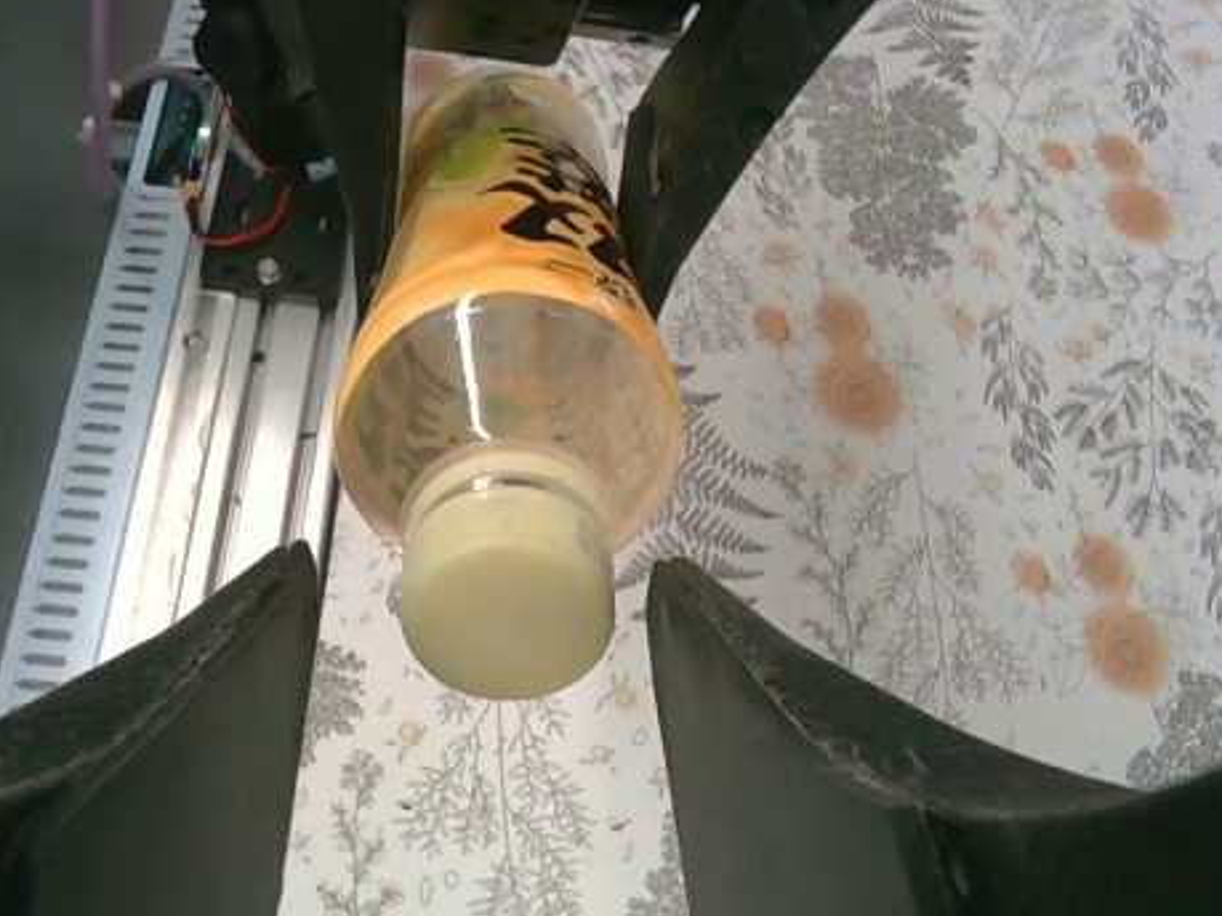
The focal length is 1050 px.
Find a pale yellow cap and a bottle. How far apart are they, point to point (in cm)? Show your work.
Pale yellow cap: pixel (507, 608), depth ≈ 14.1 cm
Bottle: pixel (507, 435), depth ≈ 16.3 cm
Gap across the image ≈ 2.3 cm
Depth gap = 16.3 − 14.1 = 2.2 cm
Total distance = √(gap across the image² + depth gap²) = √(2.3² + 2.2²) = 3.2 cm
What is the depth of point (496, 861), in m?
0.44
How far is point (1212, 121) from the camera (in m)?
0.63
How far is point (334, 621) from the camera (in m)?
0.47
